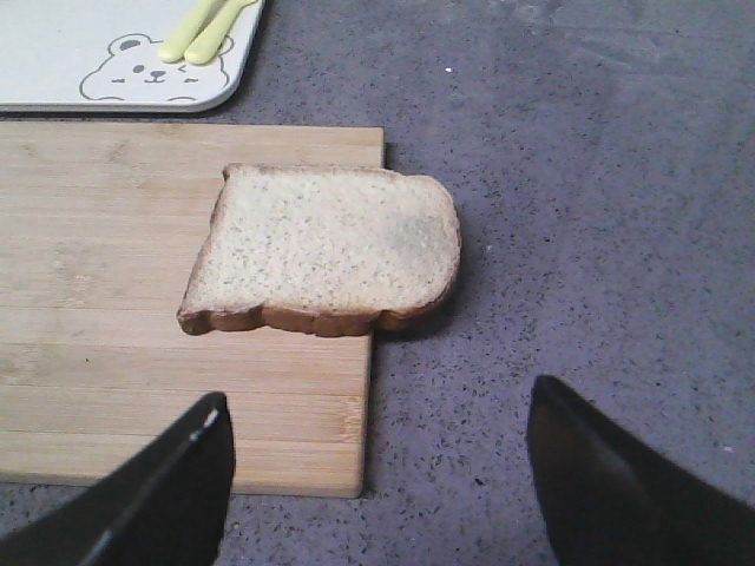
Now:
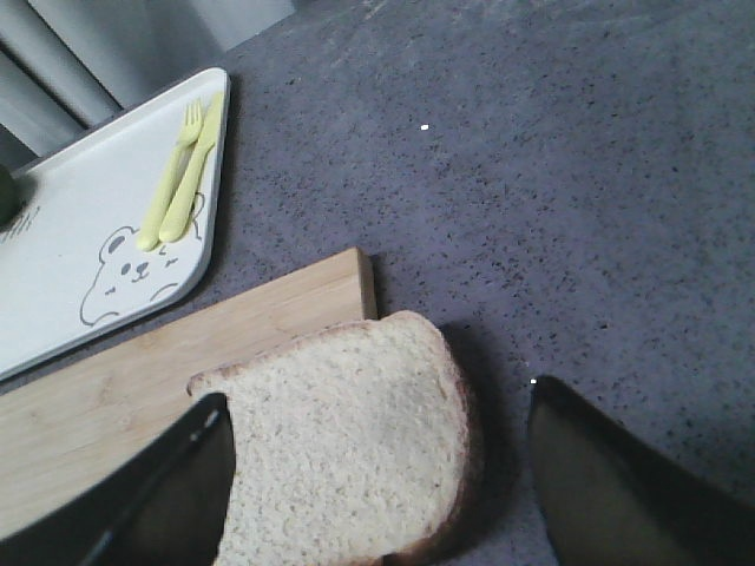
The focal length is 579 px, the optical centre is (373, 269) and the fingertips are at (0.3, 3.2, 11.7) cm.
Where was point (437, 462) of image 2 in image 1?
[432, 270]
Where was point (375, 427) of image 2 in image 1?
[389, 238]
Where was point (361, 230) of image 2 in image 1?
[380, 122]
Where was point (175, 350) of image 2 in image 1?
[197, 145]
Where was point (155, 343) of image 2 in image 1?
[176, 133]
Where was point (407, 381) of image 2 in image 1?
[419, 219]
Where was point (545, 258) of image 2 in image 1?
[519, 189]
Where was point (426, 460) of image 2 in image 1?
[424, 267]
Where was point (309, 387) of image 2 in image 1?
[339, 200]
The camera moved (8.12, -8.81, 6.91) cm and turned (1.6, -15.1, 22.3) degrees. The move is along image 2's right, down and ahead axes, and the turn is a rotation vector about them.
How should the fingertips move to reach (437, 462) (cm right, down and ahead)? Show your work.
In image 1: (432, 270)
Lens distortion: small
Corrected for the turn = (432, 270) rotated by (-1.6, 15.1, -22.3) degrees = (589, 232)
Parallax in y = 232 - 462 = -230 px
Pixels from centre = 232 - 269 = -37 px
Depth = (focal length · move down - pixels from centre · move ahead) / parallax = (579 · (-8.81) - (-37) · 6.91) / (-230) = (-5100.99 - (-255.67)) / (-230) = -4845.32 / (-230) = 21.1 cm
Right of the camera = (x - centre x) · depth / focal length = (437 - 373) · 21.1 / 579 = 2.3 cm
Down from the camera = (y - centre y) · depth / focal length = (462 - 269) · 21.1 / 579 = 7.0 cm
Offset = (right, down, depth) - fingertips = (2.3, 7.0, 21.1) - (0.3, 3.2, 11.7) = (2.0, 3.8, 9.4) cm
Would closing now pinch that exact spot? no
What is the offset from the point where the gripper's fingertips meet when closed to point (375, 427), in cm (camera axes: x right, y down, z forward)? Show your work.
In image 1: (389, 238)
Lens distortion: small
Corrected for the turn = (389, 238) rotated by (-1.6, 15.1, -22.3) degrees = (532, 219)
Parallax in y = 219 - 427 = -208 px
Pixels from centre = 219 - 269 = -50 px
Depth = (focal length · move down - pixels from centre · move ahead) / parallax = (579 · (-8.81) - (-50) · 6.91) / (-208) = (-5100.99 - (-345.5)) / (-208) = -4755.49 / (-208) = 22.9 cm
Right of the camera = (x - centre x) · depth / focal length = (375 - 373) · 22.9 / 579 = 0.1 cm
Down from the camera = (y - centre y) · depth / focal length = (427 - 269) · 22.9 / 579 = 6.2 cm
Offset = (right, down, depth) - fingertips = (0.1, 6.2, 22.9) - (0.3, 3.2, 11.7) = (-0.2, 3.0, 11.2) cm
Would closing now pinch that exact spot? no
